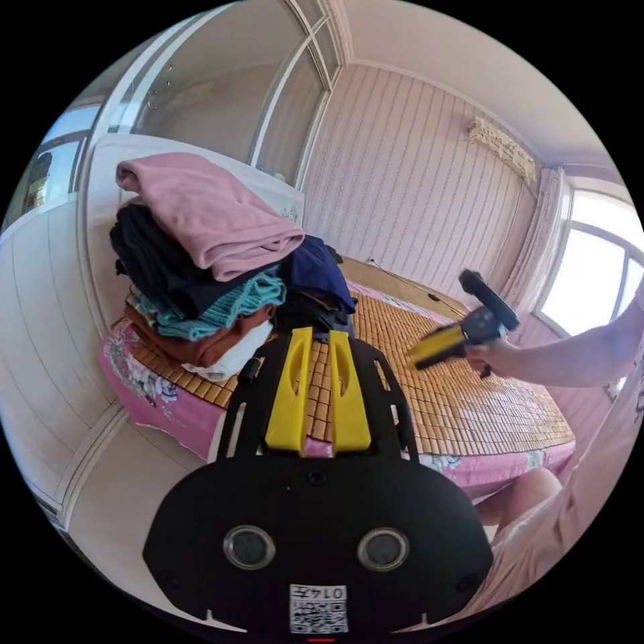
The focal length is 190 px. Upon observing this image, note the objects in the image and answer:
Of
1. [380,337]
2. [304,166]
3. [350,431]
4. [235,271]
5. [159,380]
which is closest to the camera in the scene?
[350,431]

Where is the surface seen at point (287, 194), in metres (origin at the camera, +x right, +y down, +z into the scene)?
(-0.343, -1.158, 1.398)

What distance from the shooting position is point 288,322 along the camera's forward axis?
0.516 metres

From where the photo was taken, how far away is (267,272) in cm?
37.4

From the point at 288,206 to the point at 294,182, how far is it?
0.482 metres

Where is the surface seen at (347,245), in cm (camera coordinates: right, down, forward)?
(23.7, -94.0, 205.9)

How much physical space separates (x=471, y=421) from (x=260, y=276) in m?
0.721

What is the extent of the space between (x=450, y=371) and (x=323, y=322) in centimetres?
56.8

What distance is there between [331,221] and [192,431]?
2.193 m

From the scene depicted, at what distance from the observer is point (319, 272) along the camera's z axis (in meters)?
0.443

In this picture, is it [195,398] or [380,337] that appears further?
[380,337]

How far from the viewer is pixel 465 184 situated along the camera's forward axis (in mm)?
1427

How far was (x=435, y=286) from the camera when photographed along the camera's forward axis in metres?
2.075

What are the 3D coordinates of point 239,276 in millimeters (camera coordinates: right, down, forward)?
(-133, -78, 264)

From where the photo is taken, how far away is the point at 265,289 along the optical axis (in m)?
0.375

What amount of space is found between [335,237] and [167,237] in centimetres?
210.3

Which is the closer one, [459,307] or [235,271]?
[235,271]

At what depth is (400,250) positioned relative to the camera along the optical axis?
197.4 cm

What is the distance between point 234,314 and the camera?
294mm

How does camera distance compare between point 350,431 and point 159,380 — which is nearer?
point 350,431

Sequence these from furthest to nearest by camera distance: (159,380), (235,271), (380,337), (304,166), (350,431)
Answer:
(304,166) > (380,337) > (159,380) > (235,271) > (350,431)

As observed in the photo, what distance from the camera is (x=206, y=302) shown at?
0.692 ft

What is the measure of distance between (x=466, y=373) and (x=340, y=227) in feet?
6.264
